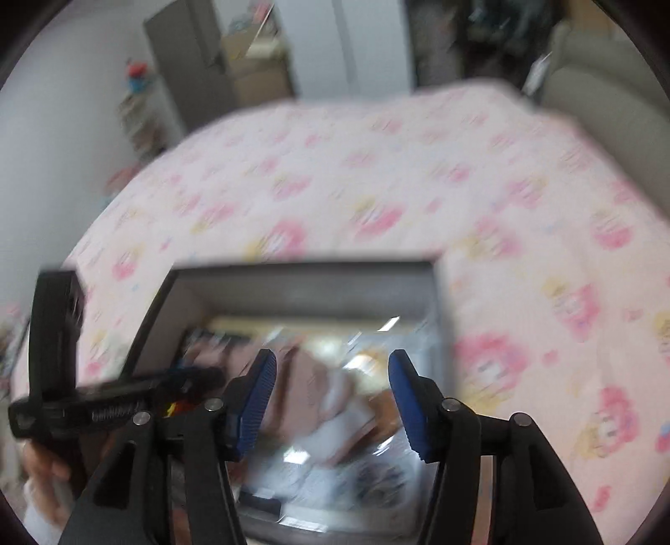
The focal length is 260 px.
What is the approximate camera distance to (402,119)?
0.658m

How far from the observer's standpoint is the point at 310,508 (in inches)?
5.83

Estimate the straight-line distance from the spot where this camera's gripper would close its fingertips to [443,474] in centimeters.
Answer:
8.6

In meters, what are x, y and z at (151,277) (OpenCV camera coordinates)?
(-0.345, -0.015, 0.409)

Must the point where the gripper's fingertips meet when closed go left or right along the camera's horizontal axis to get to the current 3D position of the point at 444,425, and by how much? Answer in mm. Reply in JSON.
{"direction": "right", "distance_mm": 36}

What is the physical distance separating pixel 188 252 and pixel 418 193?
438 mm

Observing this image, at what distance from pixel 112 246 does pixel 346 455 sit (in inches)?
26.52

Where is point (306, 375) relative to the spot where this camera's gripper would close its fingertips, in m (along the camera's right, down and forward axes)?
(-0.021, 0.037, 0.075)

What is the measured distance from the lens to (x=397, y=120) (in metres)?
0.654

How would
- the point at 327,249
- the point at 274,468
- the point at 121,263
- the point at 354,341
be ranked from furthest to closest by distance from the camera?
the point at 121,263
the point at 327,249
the point at 354,341
the point at 274,468

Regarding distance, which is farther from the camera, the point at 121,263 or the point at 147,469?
the point at 121,263

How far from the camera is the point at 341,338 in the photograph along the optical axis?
0.821 feet

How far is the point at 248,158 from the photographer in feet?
2.113

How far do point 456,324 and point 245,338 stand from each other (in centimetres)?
23.7

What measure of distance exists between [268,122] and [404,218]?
734 mm

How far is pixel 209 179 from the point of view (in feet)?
2.028

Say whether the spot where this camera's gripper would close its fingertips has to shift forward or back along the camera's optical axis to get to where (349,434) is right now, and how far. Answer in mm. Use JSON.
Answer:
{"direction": "forward", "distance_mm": 49}

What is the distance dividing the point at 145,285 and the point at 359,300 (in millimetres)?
403

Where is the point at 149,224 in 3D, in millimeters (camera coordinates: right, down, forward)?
(-451, -151, 513)

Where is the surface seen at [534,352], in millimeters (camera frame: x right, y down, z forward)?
(229, 75, 216)

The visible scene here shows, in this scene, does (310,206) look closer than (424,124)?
Yes

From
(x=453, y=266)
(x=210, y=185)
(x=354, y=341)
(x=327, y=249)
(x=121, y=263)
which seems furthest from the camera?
(x=210, y=185)

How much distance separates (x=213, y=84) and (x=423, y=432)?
2663mm

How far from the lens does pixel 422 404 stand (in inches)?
3.14

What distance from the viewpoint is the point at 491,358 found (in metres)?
0.230

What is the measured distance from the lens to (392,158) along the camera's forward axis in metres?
0.515

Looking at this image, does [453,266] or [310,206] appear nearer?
[453,266]
